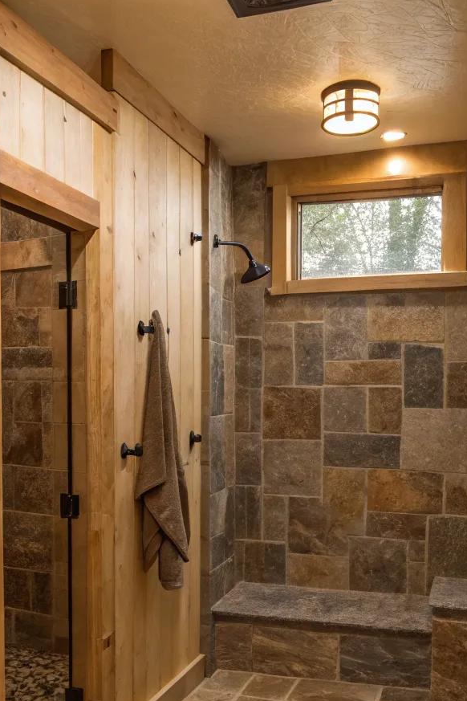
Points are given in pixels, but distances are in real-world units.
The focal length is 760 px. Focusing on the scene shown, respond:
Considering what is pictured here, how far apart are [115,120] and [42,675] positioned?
2.59 metres

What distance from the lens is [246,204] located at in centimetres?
429

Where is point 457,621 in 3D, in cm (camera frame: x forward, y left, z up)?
(318, -98, -118)

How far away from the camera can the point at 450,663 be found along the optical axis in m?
3.17

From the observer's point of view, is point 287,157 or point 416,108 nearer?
point 416,108

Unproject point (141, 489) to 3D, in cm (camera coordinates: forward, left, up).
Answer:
(295, 36, -55)

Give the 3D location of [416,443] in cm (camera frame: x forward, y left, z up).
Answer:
(390, -95, -49)

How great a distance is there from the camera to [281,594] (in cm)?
391

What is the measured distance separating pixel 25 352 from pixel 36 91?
1819mm

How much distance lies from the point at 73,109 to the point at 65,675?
2.59 metres

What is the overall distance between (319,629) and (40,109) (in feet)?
8.39

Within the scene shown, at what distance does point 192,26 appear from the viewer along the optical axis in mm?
2682

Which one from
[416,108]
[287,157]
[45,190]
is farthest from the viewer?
[287,157]

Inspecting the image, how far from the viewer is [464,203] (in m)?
3.92

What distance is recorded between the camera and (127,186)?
9.89 feet

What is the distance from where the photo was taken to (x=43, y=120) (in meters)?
2.54

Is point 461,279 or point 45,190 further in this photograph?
point 461,279

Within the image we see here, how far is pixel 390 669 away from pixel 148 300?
2.05 m

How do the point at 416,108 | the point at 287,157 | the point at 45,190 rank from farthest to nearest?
the point at 287,157 > the point at 416,108 > the point at 45,190

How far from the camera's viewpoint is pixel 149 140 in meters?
3.21

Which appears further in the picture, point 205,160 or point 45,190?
point 205,160

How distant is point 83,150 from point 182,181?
34.6 inches

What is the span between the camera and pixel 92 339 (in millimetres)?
2761
